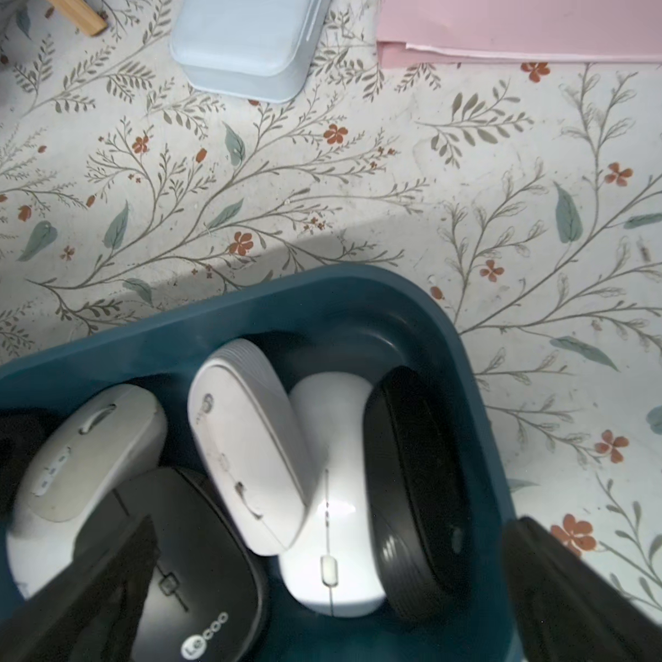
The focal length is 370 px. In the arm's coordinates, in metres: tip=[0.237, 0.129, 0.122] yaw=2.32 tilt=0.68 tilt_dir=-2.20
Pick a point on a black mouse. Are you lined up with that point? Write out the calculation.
Black mouse: pixel (206, 603)
Spot straight below the gripper: (355, 487)
Gap right in the image: about -0.063 m
Gap up in the image: about -0.045 m
Image right, in the arm's axes = (cos(yaw), sin(yaw)) = (cos(2.32), sin(2.32)) = (-0.681, 0.732)
Image up, in the arm's axes = (-sin(yaw), cos(yaw)) = (-0.732, -0.681)
Move = gap right * image right + gap up * image up = -0.063 * (-0.681, 0.732) + (-0.045) * (-0.732, -0.681) = (0.076, -0.015) m
New position = tip + move = (0.237, 0.129) + (0.076, -0.015) = (0.313, 0.114) m
Distance to move = sqrt(0.076^2 + (-0.015)^2) = 0.077 m
Lined up (within 0.02 m)? 0.077 >= 0.02, so no
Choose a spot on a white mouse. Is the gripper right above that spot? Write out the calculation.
White mouse: pixel (106, 444)
Spot straight below the gripper: (355, 487)
Gap right in the image: about -0.121 m
Gap up in the image: about 0.013 m
Image right, in the arm's axes = (cos(yaw), sin(yaw)) = (cos(2.32), sin(2.32)) = (-0.681, 0.732)
Image up, in the arm's axes = (-sin(yaw), cos(yaw)) = (-0.732, -0.681)
Move = gap right * image right + gap up * image up = -0.121 * (-0.681, 0.732) + 0.013 * (-0.732, -0.681) = (0.073, -0.097) m
New position = tip + move = (0.237, 0.129) + (0.073, -0.097) = (0.310, 0.032) m
Distance to move = sqrt(0.073^2 + (-0.097)^2) = 0.121 m
Lined up (within 0.02 m)? 0.121 >= 0.02, so no
